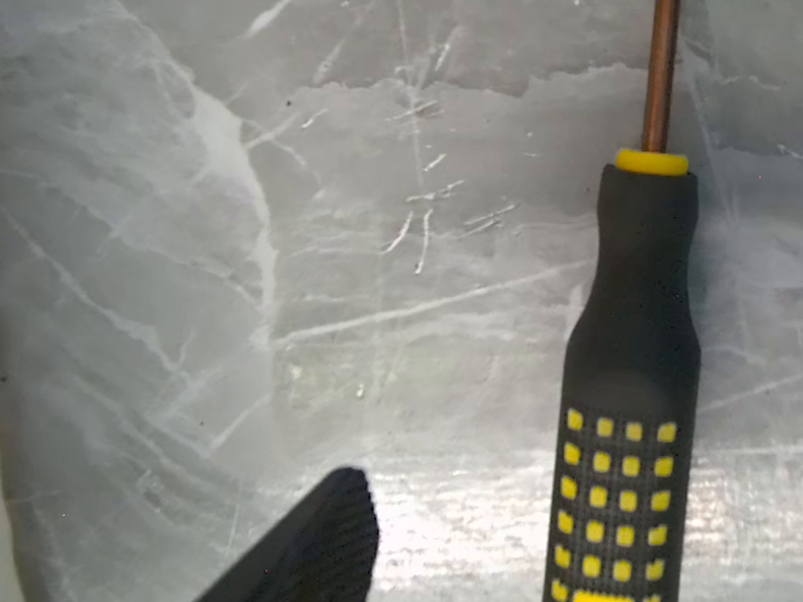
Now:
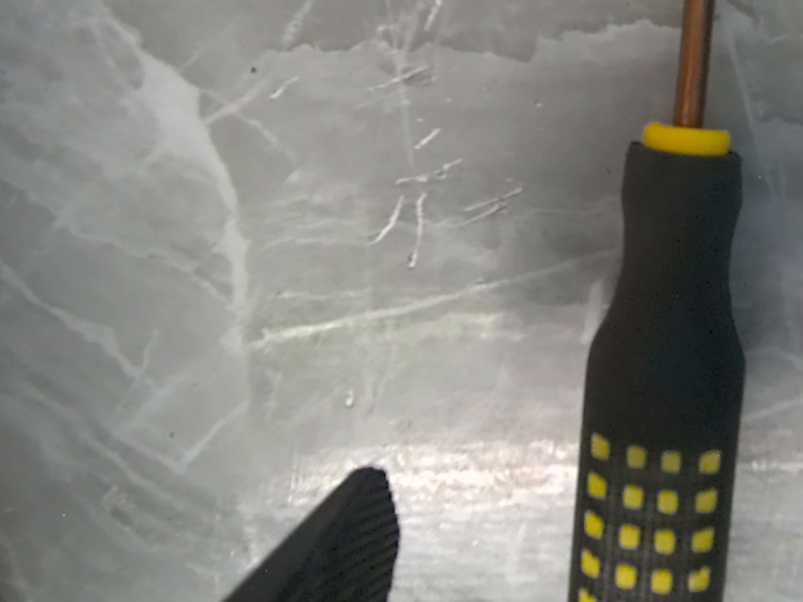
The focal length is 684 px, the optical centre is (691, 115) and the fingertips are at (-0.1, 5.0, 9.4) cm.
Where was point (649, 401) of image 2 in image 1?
[616, 382]
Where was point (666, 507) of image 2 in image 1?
[629, 470]
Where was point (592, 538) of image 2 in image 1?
[567, 499]
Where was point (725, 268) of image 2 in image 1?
[684, 273]
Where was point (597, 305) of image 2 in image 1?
[576, 307]
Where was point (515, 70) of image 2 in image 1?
[510, 105]
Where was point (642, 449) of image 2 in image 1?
[609, 421]
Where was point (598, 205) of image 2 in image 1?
[579, 220]
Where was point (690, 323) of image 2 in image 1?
[653, 318]
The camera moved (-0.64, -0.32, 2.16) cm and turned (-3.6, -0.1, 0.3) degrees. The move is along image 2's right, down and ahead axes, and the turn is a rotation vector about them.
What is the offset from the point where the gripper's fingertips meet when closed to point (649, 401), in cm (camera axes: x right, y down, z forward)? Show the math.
Match in image 1: (616, 382)
Lens distortion: small
With the camera's turn undone = (616, 382) rotated by (3.6, 0.1, -0.3) degrees = (620, 334)
Parallax in y = 334 - 401 = -67 px
Pixels from centre = 334 - 115 = 219 px
Depth = (focal length * move down - pixels from centre * move ahead) / parallax = (684 * (-0.32) - 219 * 2.16) / (-67) = (-218.88 - 473.04) / (-67) = -691.92 / (-67) = 10.3 cm
Right of the camera: about -0.6 cm
Down from the camera: about 4.0 cm
Offset = (right, down, depth) - fingertips = (-0.6, 4.0, 10.3) - (-0.1, 5.0, 9.4) = (-0.5, -1.0, 0.9) cm
Between the fingers? maybe
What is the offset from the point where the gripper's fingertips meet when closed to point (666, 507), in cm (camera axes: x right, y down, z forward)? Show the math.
Match in image 1: (629, 470)
Lens distortion: small
With the camera's turn undone = (629, 470) rotated by (3.6, 0.1, -0.3) degrees = (634, 417)
Parallax in y = 417 - 507 = -90 px
Pixels from centre = 417 - 115 = 302 px
Depth = (focal length * move down - pixels from centre * move ahead) / parallax = (684 * (-0.32) - 302 * 2.16) / (-90) = (-218.88 - 652.32) / (-90) = -871.2 / (-90) = 9.7 cm
Right of the camera: about -0.4 cm
Down from the camera: about 5.2 cm
Offset = (right, down, depth) - fingertips = (-0.4, 5.2, 9.7) - (-0.1, 5.0, 9.4) = (-0.3, 0.2, 0.3) cm
Between the fingers? yes
